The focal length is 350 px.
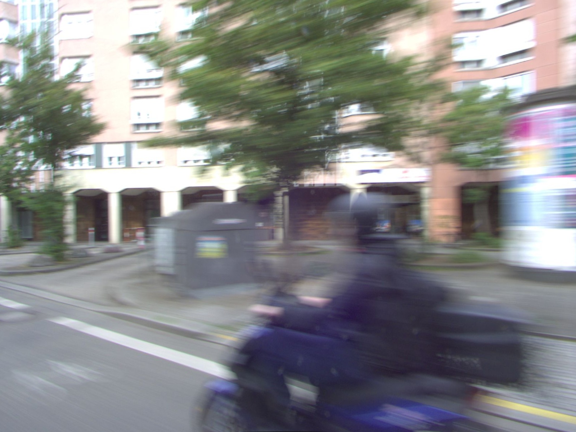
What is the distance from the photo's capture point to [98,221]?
25.5 m

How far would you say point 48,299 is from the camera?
23.4 ft

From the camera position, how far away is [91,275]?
9952 mm

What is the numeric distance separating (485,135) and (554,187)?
306cm

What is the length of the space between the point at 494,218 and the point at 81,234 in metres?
28.0

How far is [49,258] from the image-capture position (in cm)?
1156

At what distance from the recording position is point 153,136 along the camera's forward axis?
679 cm

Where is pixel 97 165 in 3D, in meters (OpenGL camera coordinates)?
(-12.27, 3.10, -22.66)

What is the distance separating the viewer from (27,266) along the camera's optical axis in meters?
11.1

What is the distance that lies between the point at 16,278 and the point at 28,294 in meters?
2.67

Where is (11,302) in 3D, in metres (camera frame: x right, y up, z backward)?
(-5.43, -1.62, -6.83)

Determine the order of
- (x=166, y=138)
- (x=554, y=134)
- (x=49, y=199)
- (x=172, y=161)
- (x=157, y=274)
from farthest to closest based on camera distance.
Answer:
(x=172, y=161) → (x=49, y=199) → (x=157, y=274) → (x=554, y=134) → (x=166, y=138)

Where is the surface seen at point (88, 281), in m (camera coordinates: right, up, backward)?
(-5.16, -1.63, -9.02)

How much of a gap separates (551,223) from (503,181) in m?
13.6

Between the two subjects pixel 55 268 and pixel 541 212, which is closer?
pixel 541 212

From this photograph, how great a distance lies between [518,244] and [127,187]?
2114 cm

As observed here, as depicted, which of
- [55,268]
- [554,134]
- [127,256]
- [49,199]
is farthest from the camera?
[127,256]

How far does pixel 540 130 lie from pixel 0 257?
19.9m

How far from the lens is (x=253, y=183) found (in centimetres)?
1556

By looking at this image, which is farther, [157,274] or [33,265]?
[33,265]

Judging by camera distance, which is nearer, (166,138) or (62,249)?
(166,138)

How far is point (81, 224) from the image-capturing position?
2531 centimetres

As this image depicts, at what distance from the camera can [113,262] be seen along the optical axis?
13052 millimetres
